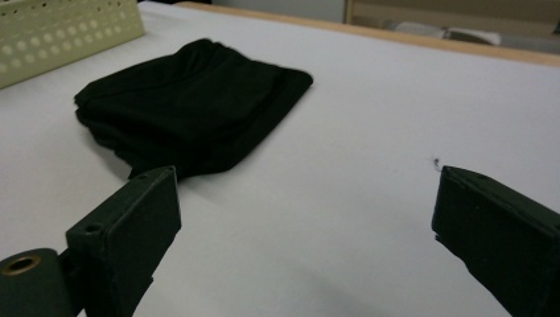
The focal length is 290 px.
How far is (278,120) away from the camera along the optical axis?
0.859ft

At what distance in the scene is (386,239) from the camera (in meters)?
0.17

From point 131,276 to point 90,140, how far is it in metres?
0.24

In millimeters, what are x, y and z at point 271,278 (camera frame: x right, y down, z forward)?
(-4, 63, 151)

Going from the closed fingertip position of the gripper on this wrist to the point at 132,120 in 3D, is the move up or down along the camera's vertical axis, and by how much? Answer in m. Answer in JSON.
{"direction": "up", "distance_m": 0.038}

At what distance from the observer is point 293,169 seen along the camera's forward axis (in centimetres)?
21.4

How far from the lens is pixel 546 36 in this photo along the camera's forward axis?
103.7 cm

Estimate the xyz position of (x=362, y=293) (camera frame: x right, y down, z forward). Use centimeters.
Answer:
(4.1, 6.8, 14.3)

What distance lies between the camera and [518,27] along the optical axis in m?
1.06

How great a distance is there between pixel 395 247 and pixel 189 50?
12.36 inches

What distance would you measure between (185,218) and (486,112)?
27.0 centimetres

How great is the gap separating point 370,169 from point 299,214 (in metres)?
0.07

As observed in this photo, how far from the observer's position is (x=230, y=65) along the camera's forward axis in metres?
0.33

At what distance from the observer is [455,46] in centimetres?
38.5

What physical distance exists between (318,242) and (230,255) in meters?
0.05

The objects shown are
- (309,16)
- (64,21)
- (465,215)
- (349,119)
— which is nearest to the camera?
(465,215)

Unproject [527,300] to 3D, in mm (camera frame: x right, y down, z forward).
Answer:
(55, 32, 64)

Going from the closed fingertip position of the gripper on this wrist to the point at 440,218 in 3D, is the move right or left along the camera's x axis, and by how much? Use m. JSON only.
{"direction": "right", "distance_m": 0.042}

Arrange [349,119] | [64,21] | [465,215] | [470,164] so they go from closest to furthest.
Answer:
[465,215] < [470,164] < [349,119] < [64,21]

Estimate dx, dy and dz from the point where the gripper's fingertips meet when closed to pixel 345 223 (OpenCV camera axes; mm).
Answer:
(31, 33, 62)

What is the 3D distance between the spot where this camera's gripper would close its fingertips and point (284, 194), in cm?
8.5

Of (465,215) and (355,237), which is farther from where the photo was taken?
(355,237)

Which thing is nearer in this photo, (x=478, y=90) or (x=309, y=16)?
(x=478, y=90)

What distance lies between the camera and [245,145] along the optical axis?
0.23m

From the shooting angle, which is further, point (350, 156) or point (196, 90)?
point (196, 90)

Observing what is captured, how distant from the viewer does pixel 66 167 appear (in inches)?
9.04
